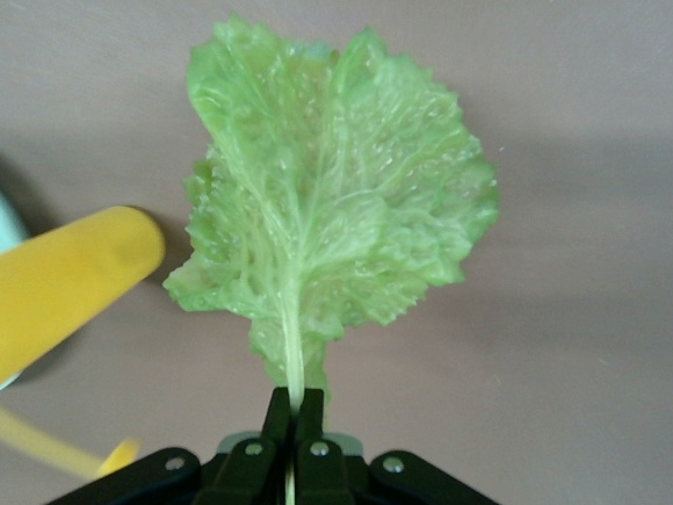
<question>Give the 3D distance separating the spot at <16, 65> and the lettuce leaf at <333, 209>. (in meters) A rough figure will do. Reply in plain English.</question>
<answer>0.22 meters</answer>
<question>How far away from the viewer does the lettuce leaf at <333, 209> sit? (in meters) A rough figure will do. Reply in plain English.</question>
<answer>Maybe 0.16 meters.</answer>
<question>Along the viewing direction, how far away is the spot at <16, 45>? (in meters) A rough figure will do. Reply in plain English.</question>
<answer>Around 0.25 meters.</answer>
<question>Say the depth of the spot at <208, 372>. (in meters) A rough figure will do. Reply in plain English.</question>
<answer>Roughly 0.31 meters from the viewpoint.</answer>
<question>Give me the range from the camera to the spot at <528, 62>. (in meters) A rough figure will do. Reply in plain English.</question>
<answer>Maybe 0.22 meters.</answer>
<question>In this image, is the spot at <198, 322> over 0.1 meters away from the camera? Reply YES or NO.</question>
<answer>YES</answer>
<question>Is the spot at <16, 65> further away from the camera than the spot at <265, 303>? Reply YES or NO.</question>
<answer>YES</answer>
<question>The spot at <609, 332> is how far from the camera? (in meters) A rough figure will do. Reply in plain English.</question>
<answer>The camera is 0.27 meters from the spot at <609, 332>.</answer>
